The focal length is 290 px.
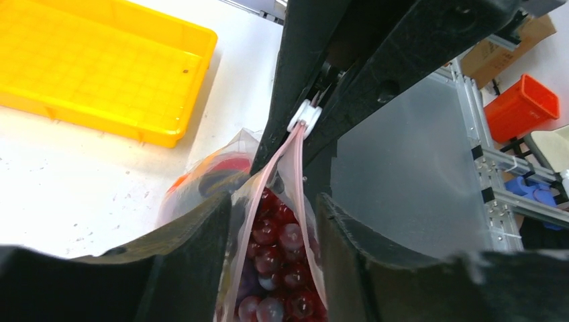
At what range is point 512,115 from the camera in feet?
6.829

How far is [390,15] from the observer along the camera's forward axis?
3.88 inches

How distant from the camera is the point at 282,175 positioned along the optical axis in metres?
0.136

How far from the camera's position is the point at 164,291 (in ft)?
0.217

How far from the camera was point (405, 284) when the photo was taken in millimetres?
45

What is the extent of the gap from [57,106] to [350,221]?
17.19 inches

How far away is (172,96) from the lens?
1.674 feet

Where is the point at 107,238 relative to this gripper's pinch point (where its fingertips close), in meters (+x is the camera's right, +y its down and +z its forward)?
(-0.226, 0.080, 0.229)

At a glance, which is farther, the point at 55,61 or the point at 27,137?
the point at 55,61

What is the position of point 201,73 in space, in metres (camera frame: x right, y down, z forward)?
(-0.134, -0.151, 0.479)

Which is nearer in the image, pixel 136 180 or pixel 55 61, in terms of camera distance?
pixel 136 180

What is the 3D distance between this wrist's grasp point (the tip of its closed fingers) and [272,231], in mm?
68

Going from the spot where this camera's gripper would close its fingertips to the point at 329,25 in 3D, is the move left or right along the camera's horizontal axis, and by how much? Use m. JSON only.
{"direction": "right", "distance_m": 0.020}

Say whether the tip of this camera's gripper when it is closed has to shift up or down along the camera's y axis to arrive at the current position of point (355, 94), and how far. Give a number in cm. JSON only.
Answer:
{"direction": "up", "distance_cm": 4.3}

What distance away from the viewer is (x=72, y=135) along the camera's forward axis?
42.5cm

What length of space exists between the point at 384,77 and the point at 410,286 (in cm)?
7.6

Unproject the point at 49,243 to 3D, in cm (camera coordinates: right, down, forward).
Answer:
(-29.0, 9.7, 35.6)

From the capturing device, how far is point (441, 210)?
597 mm

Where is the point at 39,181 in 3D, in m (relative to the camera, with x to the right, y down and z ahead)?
(-0.326, 0.022, 0.384)

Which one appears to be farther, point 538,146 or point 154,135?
point 538,146

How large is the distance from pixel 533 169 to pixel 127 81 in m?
0.953

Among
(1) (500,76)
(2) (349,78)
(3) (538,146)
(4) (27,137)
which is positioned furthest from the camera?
(1) (500,76)

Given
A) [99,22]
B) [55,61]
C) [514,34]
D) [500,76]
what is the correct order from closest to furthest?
[55,61]
[99,22]
[514,34]
[500,76]

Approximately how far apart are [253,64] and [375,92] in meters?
0.552

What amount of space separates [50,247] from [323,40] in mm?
421

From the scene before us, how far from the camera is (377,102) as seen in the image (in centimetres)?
10.8

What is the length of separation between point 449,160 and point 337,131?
0.672 m
